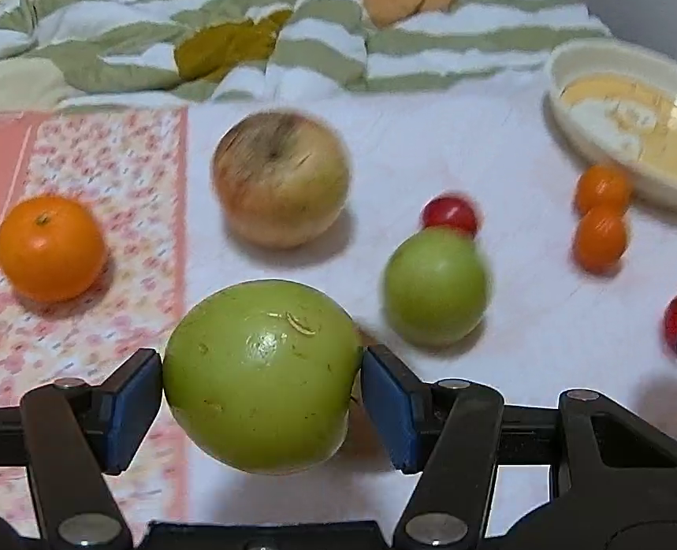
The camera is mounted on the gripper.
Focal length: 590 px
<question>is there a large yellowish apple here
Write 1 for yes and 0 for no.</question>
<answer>1</answer>
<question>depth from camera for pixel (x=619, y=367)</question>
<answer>approx. 283 mm</answer>
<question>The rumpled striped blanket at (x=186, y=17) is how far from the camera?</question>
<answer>approx. 862 mm</answer>
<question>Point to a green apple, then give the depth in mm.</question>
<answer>(x=261, y=376), 131 mm</answer>
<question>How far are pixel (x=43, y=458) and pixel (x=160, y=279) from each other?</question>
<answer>approx. 228 mm</answer>
